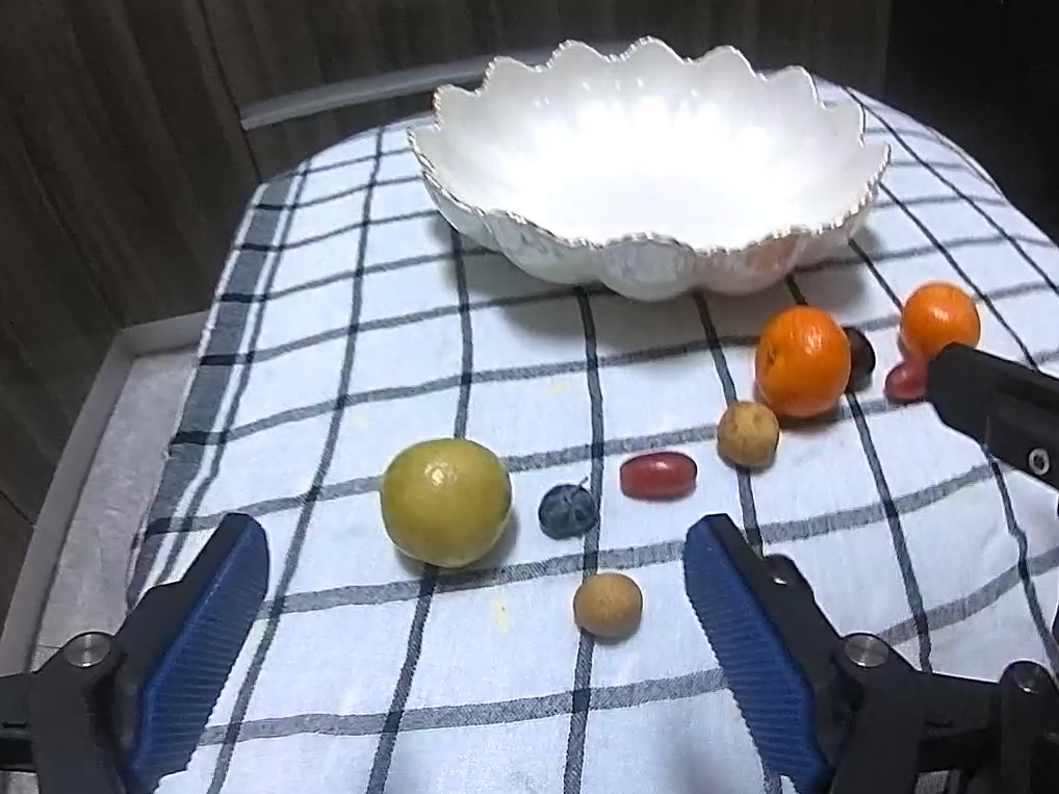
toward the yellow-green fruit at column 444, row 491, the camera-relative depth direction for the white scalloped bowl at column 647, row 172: closer
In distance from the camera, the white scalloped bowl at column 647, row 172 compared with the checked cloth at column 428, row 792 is farther.
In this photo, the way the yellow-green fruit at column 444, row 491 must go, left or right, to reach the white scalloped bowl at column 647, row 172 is right.
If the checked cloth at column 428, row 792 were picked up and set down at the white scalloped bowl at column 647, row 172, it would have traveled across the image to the right.
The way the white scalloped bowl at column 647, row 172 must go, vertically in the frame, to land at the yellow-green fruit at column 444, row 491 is down.
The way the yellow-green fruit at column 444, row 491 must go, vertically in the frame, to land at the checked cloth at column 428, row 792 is down.
